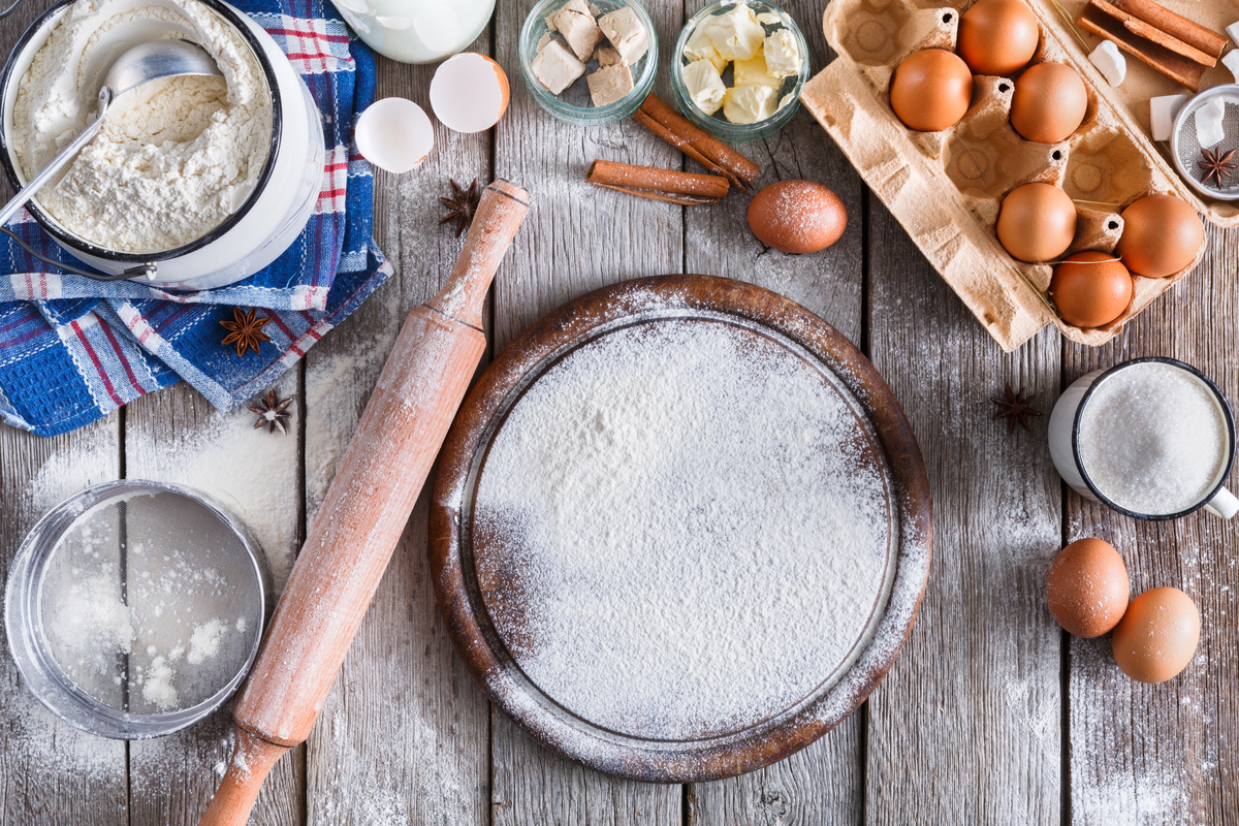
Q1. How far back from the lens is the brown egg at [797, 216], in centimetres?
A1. I'd say 49.9 centimetres.

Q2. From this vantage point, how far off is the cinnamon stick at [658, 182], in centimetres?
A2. Its depth is about 52.5 centimetres.

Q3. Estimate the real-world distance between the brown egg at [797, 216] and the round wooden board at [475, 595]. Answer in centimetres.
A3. The distance is about 28.0 centimetres.

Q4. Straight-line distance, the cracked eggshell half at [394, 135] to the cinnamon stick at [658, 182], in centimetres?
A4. Roughly 15.6 centimetres.

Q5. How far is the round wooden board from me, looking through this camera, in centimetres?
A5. 51.9 centimetres or so.

